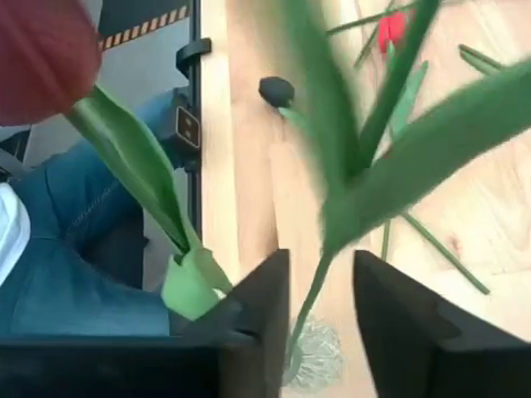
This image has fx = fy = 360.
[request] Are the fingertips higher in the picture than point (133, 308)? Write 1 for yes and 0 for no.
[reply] 1
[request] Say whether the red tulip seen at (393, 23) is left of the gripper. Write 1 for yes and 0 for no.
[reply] 0
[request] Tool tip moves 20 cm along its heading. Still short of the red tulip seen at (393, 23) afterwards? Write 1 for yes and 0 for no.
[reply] 1
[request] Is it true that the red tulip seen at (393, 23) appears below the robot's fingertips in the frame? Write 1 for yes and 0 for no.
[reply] 0
